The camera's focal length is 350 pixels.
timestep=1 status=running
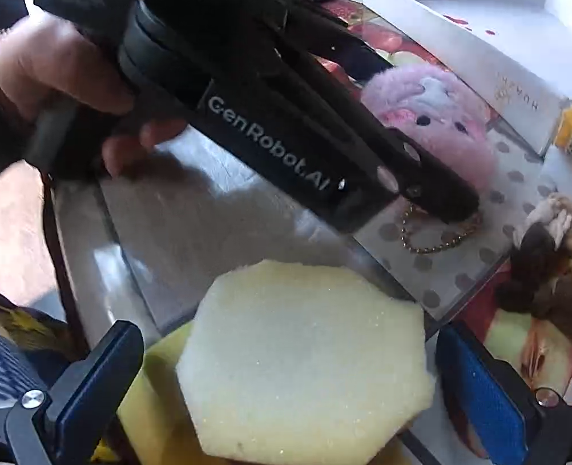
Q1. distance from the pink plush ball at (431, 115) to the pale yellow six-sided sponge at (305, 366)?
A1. 96 mm

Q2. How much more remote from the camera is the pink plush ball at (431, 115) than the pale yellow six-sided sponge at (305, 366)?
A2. 35 mm

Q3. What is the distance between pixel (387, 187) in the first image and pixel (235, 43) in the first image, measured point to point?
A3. 52 mm

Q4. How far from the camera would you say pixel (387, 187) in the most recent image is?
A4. 82 mm

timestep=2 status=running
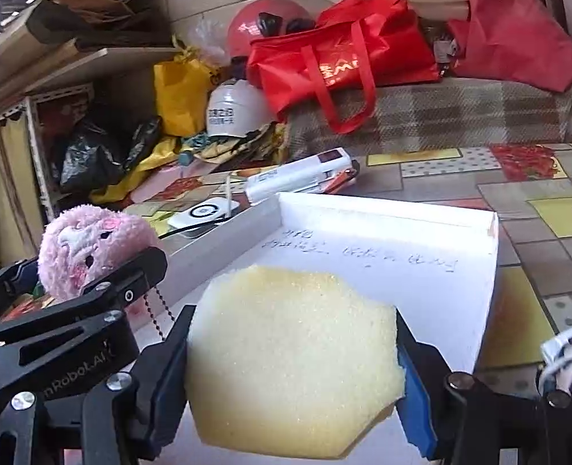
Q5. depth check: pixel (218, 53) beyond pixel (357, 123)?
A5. yes

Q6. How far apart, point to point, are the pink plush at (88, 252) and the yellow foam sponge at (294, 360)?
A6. 114 mm

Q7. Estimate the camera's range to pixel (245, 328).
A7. 101 mm

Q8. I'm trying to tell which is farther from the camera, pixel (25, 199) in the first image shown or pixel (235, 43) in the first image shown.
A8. pixel (25, 199) in the first image shown

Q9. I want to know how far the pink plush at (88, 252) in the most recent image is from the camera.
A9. 149 mm

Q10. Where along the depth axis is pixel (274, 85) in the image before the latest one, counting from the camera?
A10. 81 mm

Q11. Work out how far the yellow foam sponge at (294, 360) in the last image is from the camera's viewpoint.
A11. 94 mm

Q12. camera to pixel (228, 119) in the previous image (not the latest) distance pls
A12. 74 mm

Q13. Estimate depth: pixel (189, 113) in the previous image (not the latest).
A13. 75 mm

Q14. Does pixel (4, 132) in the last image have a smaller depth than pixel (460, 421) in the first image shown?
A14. no

